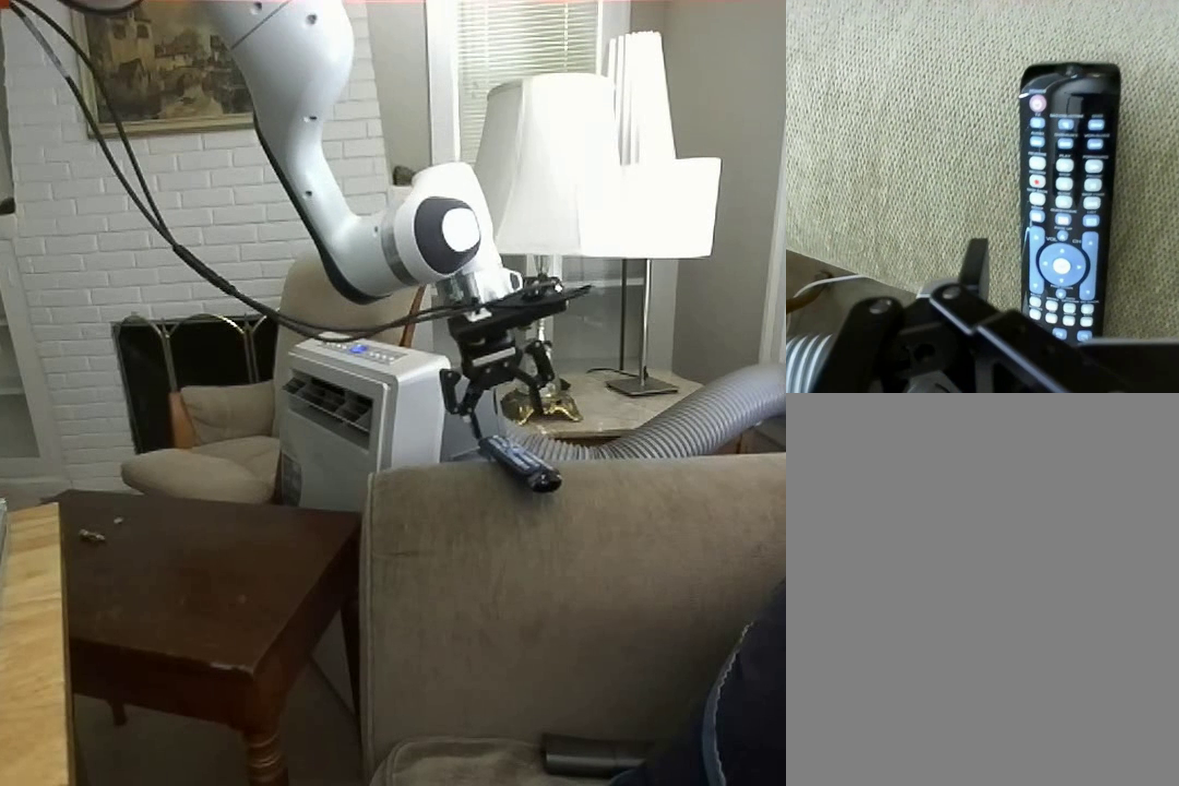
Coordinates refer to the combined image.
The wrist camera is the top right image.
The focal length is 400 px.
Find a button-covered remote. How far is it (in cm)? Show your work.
Location: (1070, 191)
Edge pixels: (1020, 200), (1112, 204)
Apparent size = √((1112 - 1020)² + (204 - 200)²) = 92 px
True size ≈ 4.7 cm
Distance from the camera = focal length × true size / apparent size = 400 × 4.7 / 92 = 20.4 cm
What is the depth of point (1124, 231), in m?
0.230
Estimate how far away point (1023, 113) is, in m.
0.195
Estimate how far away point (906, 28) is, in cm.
25.8
